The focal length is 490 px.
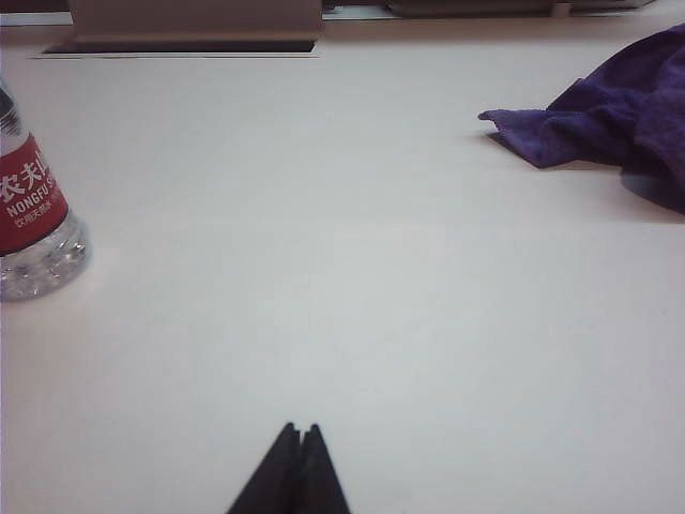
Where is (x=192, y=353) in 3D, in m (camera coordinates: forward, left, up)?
(0.251, 0.080, -0.051)

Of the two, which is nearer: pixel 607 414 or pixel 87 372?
pixel 607 414

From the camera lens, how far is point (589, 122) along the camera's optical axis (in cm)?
36.2

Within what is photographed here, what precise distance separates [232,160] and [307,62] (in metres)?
0.233

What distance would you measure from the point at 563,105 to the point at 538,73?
0.128 meters

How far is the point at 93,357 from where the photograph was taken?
25.3cm

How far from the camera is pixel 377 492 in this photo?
194 mm

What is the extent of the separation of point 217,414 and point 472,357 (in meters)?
0.125

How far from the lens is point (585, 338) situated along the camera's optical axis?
24.7cm

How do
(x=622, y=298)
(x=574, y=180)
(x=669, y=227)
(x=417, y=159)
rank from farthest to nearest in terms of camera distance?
(x=417, y=159) → (x=574, y=180) → (x=669, y=227) → (x=622, y=298)

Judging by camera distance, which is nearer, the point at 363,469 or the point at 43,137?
the point at 363,469

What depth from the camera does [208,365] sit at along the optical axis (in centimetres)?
24.5

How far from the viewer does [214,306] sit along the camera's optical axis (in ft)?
0.906

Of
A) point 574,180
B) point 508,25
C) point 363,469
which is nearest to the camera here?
point 363,469

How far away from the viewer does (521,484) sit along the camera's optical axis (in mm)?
194

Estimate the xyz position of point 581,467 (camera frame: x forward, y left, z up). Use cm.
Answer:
(19.8, -9.4, -8.6)

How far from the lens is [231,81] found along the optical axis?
1.775 ft

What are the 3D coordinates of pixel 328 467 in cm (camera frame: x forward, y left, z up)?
(9.2, 0.4, -4.0)

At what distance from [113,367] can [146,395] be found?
1.08 inches

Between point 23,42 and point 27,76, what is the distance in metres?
0.170

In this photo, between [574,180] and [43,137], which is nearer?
[574,180]

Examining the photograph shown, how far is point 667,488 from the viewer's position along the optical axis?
7.46 inches

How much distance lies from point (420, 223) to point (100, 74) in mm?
467
